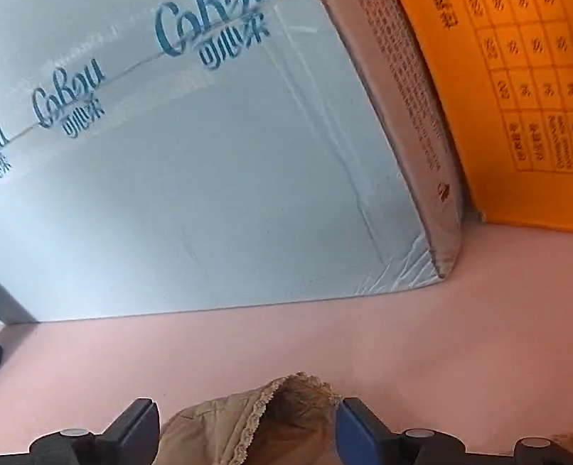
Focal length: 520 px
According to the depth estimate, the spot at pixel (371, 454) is 3.7in from the camera.
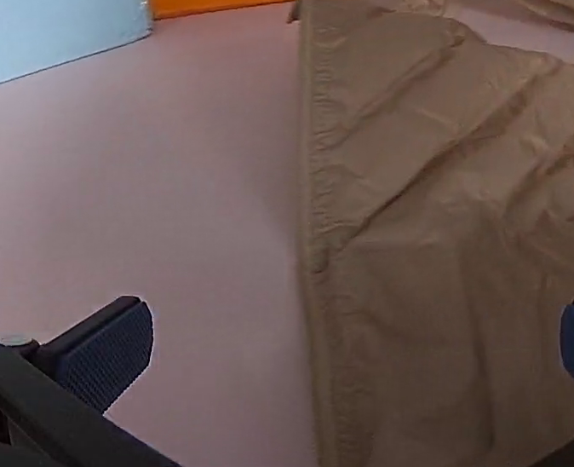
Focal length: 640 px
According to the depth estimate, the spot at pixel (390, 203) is 9.7in from the camera.
